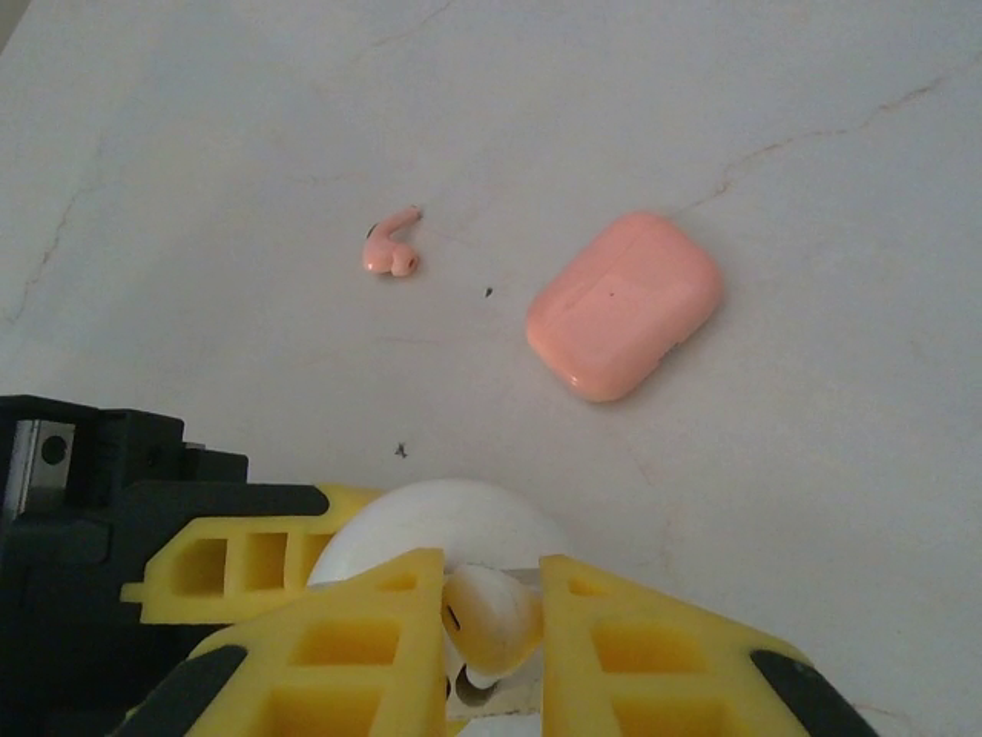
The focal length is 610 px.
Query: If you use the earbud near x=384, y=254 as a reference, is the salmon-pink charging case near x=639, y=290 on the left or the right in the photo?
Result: right
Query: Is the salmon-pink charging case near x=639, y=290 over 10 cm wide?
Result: no
